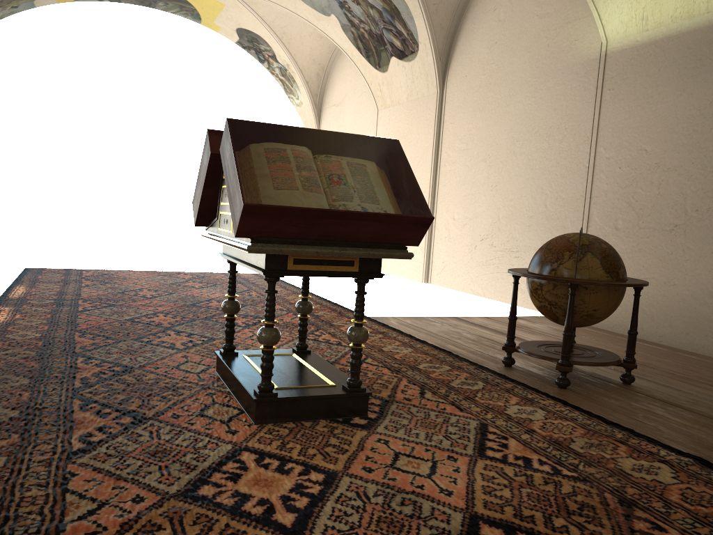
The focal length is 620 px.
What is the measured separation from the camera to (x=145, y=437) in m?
3.62

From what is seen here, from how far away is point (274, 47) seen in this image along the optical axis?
755 inches

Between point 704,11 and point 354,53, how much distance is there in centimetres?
966

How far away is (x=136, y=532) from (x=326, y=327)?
5.02 metres

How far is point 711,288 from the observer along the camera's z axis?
749cm

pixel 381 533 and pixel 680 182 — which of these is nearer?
pixel 381 533

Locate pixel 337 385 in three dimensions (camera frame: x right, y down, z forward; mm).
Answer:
(-136, 748, 4372)

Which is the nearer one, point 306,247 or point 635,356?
point 306,247

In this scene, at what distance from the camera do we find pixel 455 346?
7.06m

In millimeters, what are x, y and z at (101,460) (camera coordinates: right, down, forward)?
(-1354, 956, 3276)

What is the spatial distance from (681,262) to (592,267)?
10.2 feet

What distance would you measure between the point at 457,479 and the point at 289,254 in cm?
162

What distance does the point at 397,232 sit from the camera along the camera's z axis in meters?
4.00

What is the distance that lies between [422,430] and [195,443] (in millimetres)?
1462

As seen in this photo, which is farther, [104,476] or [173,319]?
[173,319]

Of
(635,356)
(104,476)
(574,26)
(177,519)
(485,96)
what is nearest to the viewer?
(177,519)

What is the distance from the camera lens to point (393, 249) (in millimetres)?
4058

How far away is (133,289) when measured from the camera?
9.58m

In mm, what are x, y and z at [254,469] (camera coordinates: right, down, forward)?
(-543, 1011, 3285)

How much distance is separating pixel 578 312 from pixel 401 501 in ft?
10.7

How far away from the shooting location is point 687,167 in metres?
7.82

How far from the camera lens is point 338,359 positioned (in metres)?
5.91

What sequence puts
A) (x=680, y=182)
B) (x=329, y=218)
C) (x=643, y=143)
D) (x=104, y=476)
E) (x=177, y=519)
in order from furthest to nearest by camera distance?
1. (x=643, y=143)
2. (x=680, y=182)
3. (x=329, y=218)
4. (x=104, y=476)
5. (x=177, y=519)
